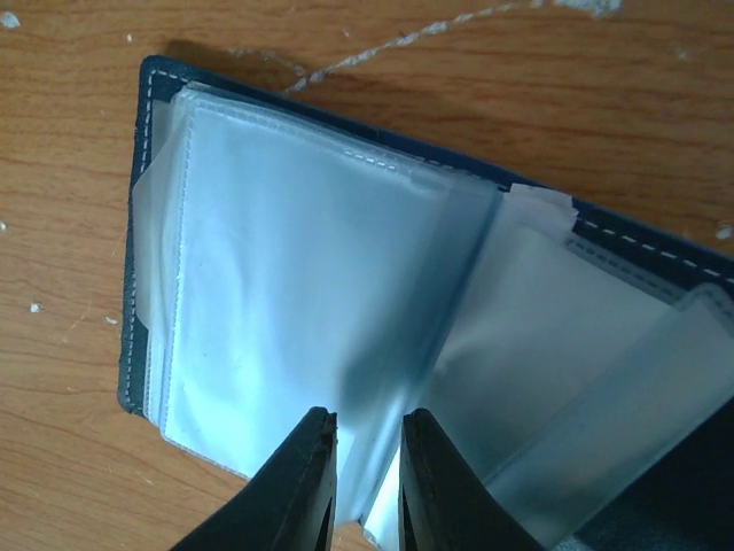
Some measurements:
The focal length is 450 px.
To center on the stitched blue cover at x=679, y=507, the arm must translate right.
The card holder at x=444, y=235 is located four centimetres from the end effector's fingertips.
